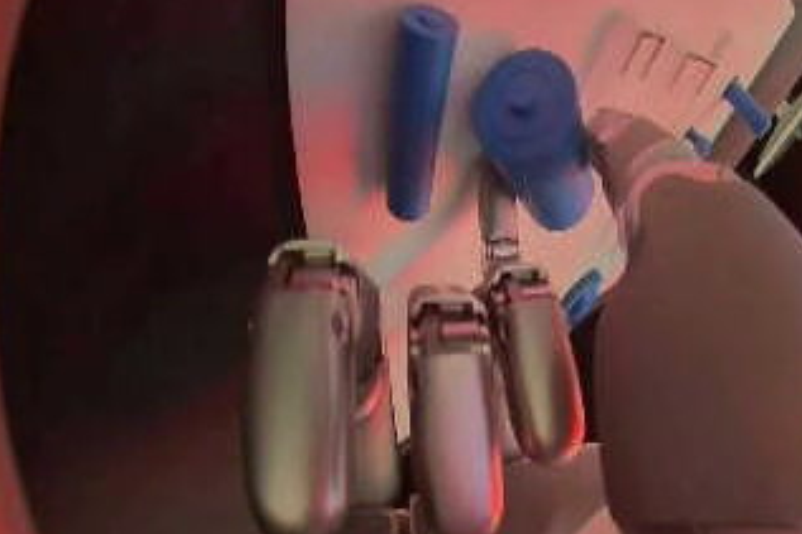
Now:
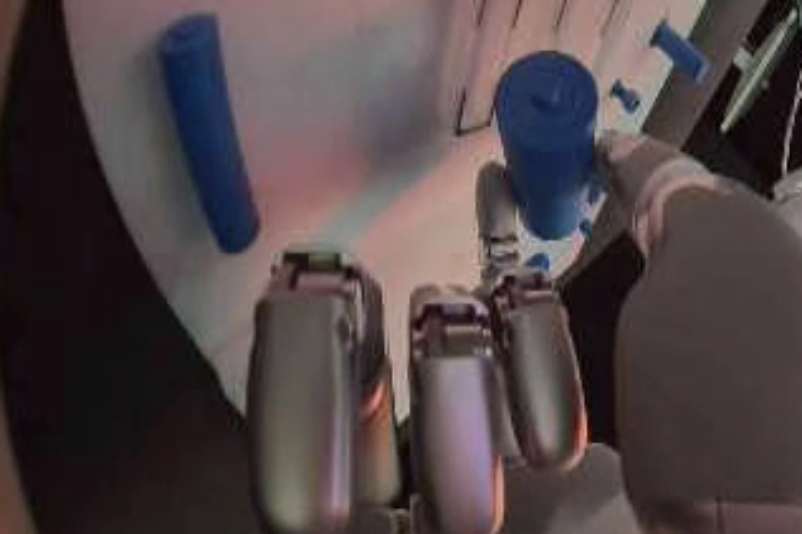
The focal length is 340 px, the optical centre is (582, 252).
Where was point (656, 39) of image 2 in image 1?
[727, 92]
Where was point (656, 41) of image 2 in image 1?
[726, 94]
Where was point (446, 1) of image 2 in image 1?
[600, 48]
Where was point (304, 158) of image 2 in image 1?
[470, 153]
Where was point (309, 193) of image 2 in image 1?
[463, 185]
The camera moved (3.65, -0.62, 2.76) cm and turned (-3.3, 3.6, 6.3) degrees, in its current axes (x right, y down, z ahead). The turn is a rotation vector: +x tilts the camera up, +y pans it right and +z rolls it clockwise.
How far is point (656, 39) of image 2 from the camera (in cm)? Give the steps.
In image 1: (727, 92)
Lens distortion: too large to triangulate
Depth by eye ≈ 22.3 cm
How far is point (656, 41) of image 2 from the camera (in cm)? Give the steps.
In image 1: (726, 94)
Lens distortion: too large to triangulate
Depth by eye ≈ 22.4 cm
